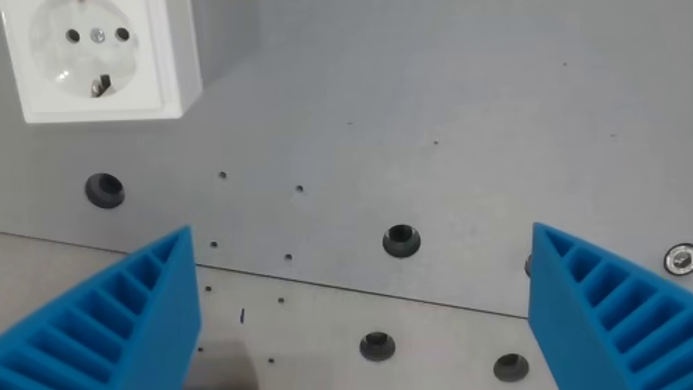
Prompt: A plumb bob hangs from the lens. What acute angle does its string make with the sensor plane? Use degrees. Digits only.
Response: 67

